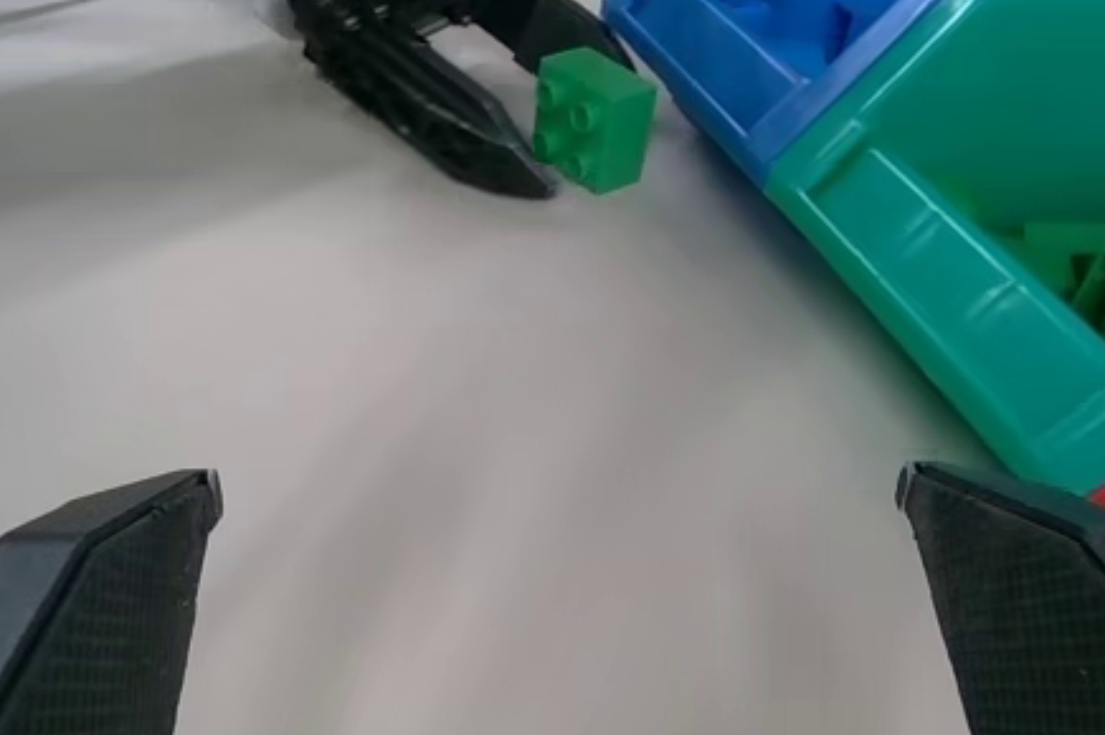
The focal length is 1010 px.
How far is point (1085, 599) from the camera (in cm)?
7.2
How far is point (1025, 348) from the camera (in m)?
0.20
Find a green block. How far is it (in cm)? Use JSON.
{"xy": [596, 107], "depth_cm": 28.2}
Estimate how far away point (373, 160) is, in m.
0.32
